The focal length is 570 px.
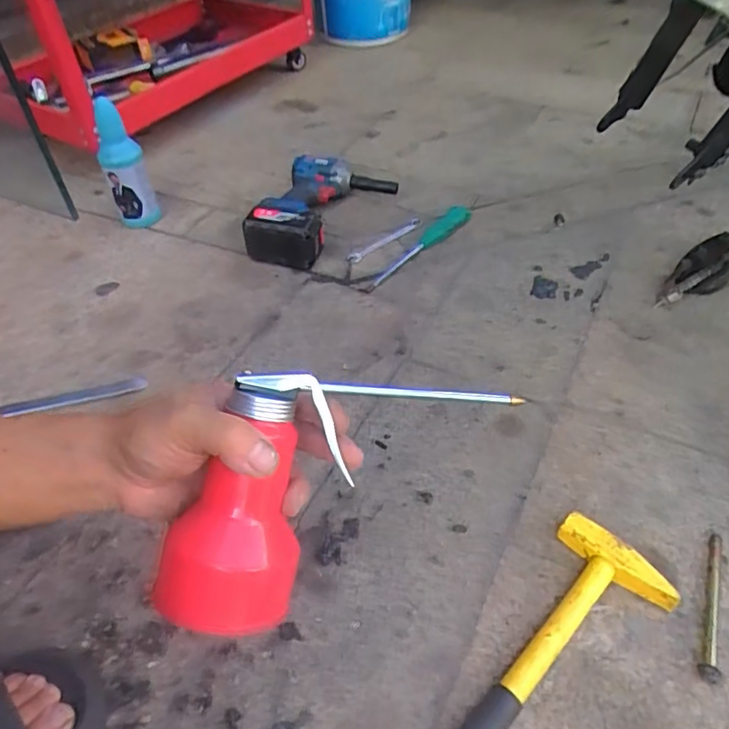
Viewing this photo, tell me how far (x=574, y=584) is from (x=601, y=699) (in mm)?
92

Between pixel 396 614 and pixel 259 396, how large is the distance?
31.3 cm

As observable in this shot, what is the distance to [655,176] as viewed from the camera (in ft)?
3.20

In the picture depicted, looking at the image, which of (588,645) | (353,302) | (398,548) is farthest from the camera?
(353,302)

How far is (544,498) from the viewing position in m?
0.60

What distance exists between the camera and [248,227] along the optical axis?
33.61 inches

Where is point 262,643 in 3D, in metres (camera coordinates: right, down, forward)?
(-0.093, 0.254, 0.517)

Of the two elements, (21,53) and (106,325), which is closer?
(106,325)

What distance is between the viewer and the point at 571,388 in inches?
27.29

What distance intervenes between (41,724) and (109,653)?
2.74 inches

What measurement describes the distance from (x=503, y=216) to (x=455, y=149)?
0.23m

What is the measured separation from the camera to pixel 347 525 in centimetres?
59.4

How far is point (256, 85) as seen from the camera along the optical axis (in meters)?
1.33

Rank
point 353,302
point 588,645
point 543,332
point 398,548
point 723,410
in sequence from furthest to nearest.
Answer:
point 353,302, point 543,332, point 723,410, point 398,548, point 588,645

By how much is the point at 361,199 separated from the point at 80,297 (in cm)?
48.1

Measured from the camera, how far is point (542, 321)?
0.77 meters

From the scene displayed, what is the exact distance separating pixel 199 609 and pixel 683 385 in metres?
0.61

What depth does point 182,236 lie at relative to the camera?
3.127 ft

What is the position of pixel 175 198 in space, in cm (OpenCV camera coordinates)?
(-33.7, -29.6, 101.3)

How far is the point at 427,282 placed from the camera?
2.787 feet

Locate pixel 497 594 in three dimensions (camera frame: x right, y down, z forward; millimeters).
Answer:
(125, 217, 535)

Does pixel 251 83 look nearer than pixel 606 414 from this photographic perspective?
No

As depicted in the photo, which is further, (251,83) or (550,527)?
(251,83)
